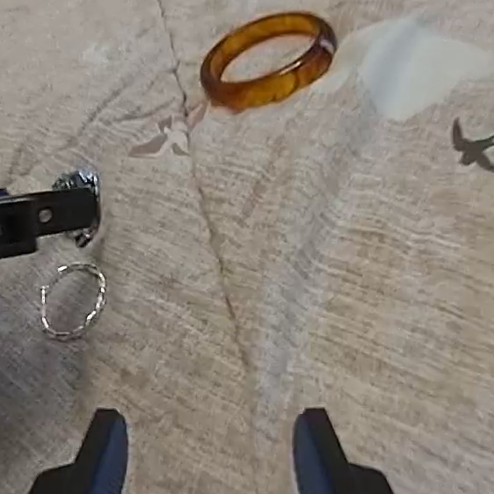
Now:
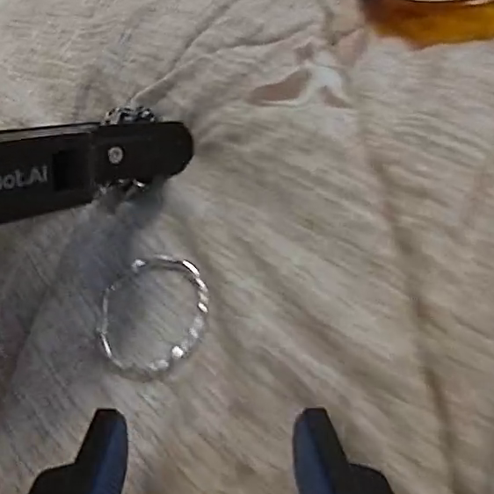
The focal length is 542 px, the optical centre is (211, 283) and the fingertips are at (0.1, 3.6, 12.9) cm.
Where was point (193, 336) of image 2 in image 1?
[97, 308]
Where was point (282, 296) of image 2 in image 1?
[146, 269]
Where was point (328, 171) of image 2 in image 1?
[173, 193]
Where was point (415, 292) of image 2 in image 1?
[218, 255]
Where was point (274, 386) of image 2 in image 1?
[141, 321]
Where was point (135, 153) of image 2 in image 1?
[59, 213]
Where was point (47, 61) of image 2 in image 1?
out of view
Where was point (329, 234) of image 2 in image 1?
[173, 228]
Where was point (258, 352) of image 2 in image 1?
[133, 303]
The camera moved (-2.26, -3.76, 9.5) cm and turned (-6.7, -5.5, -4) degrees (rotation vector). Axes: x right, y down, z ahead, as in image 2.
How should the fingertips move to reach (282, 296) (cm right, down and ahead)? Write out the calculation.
Match in image 1: (146, 269)
Lens distortion: small
Without the rotation = (146, 269) rotated by (6.7, 5.5, 4) degrees = (201, 203)
Parallax in y = 203 - 296 = -93 px
Pixels from centre = 203 - 283 = -80 px
Depth = (focal length × move down - pixels from centre × move ahead) / parallax = (542 × (-3.76) - (-80) × 9.5) / (-93) = (-2037.92 - (-760)) / (-93) = -1277.92 / (-93) = 13.7 cm
Right of the camera = (x - centre x) × depth / focal length = (282 - 211) × 13.7 / 542 = 1.8 cm
Down from the camera = (y - centre y) × depth / focal length = (296 - 283) × 13.7 / 542 = 0.3 cm
Offset = (right, down, depth) - fingertips = (1.8, 0.3, 13.7) - (0.1, 3.6, 12.9) = (1.7, -3.3, 0.8) cm
Between the fingers? no
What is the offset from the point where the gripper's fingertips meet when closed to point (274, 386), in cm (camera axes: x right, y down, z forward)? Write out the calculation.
Match in image 1: (141, 321)
Lens distortion: small
Without the rotation = (141, 321) rotated by (6.7, 5.5, 4) degrees = (193, 254)
Parallax in y = 254 - 386 = -132 px
Pixels from centre = 254 - 283 = -29 px
Depth = (focal length × move down - pixels from centre × move ahead) / parallax = (542 × (-3.76) - (-29) × 9.5) / (-132) = (-2037.92 - (-275.5)) / (-132) = -1762.42 / (-132) = 13.4 cm
Right of the camera = (x - centre x) × depth / focal length = (274 - 211) × 13.4 / 542 = 1.6 cm
Down from the camera = (y - centre y) × depth / focal length = (386 - 283) × 13.4 / 542 = 2.5 cm
Offset = (right, down, depth) - fingertips = (1.6, 2.5, 13.4) - (0.1, 3.6, 12.9) = (1.5, -1.1, 0.5) cm
Between the fingers? maybe
